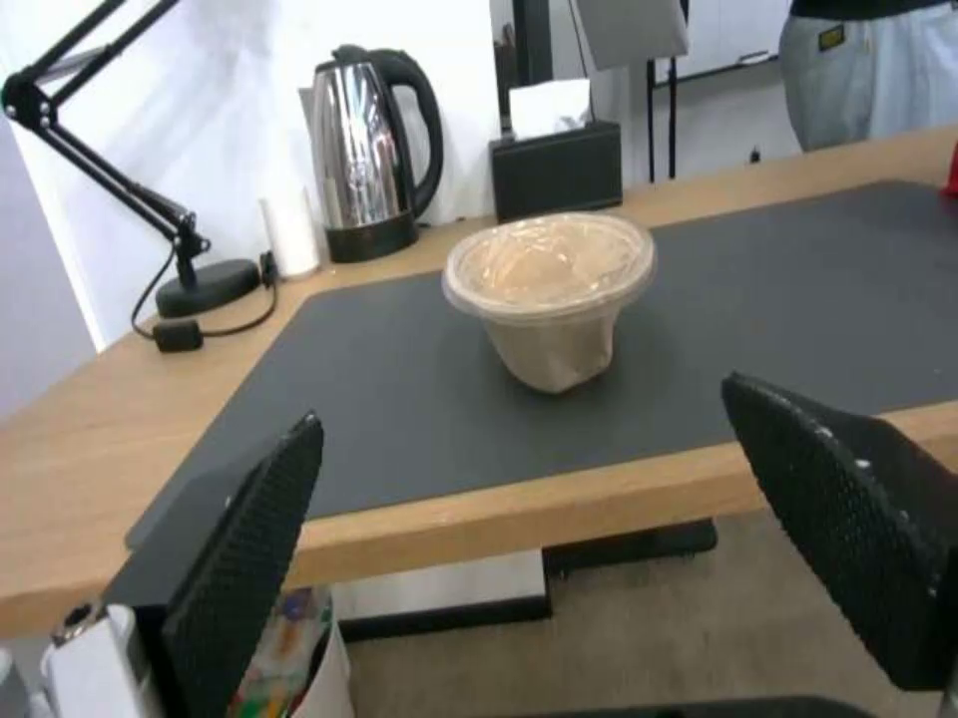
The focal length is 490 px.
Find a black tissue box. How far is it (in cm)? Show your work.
Position in the image: (567, 171)
Opposite edges: (493, 179), (620, 161)
Size in the image = √((620 - 493)² + (179 - 161)²) = 128 px
True size ≈ 19.4 cm
Depth = focal length × true size / size in the image = 490 × 19.4 / 128 = 74.3 cm
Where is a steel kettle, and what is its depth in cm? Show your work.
Position in the image: (370, 197)
Opposite edges: (314, 157), (442, 144)
Size in the image = √((442 - 314)² + (157 - 144)²) = 129 px
True size ≈ 19.6 cm
Depth = focal length × true size / size in the image = 490 × 19.6 / 129 = 74.4 cm
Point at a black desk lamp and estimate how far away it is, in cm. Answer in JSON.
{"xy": [208, 287], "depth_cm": 67.6}
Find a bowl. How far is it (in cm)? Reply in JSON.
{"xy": [557, 317], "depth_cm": 27.3}
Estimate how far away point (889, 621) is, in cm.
7.6
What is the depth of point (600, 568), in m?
1.364
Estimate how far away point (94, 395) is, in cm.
49.9
